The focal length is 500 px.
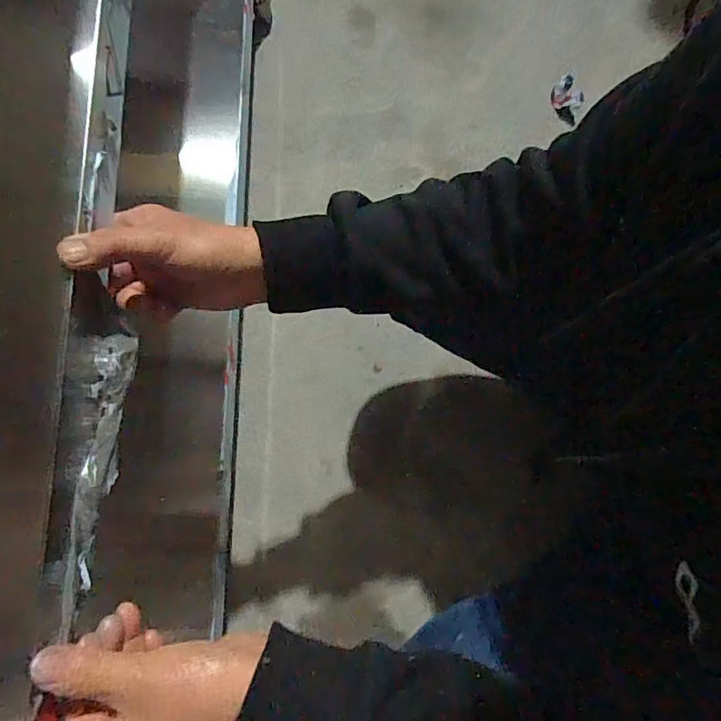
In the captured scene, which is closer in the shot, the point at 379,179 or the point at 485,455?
the point at 485,455

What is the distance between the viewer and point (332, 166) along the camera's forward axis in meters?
0.80

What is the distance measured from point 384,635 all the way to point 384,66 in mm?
902

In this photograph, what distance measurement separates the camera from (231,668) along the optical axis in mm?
268

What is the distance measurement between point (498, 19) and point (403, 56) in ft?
0.63

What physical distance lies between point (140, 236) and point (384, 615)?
0.58 meters

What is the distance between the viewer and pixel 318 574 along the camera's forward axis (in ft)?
2.22

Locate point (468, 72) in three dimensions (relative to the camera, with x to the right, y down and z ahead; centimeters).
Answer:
(18.8, -50.1, 86.3)

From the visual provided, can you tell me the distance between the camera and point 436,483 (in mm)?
695

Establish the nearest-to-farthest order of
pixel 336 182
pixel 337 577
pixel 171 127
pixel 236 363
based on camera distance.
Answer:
pixel 236 363 < pixel 337 577 < pixel 336 182 < pixel 171 127

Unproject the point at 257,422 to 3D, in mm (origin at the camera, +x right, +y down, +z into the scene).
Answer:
(-152, 92, 733)

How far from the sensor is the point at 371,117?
825 millimetres

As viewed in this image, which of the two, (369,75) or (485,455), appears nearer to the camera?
(485,455)

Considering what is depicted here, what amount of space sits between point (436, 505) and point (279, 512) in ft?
0.72

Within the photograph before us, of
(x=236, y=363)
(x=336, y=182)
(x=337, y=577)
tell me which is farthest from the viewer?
(x=336, y=182)

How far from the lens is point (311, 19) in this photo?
0.86m

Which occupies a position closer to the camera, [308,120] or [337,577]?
[337,577]

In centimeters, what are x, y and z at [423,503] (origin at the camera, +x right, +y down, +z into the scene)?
(8.8, 20.1, 69.5)

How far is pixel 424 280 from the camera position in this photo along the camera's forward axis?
0.39 m

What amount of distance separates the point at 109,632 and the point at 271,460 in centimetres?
42.7

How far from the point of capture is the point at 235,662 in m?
0.27

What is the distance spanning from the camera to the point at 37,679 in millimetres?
245

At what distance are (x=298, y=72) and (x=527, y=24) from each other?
0.42m
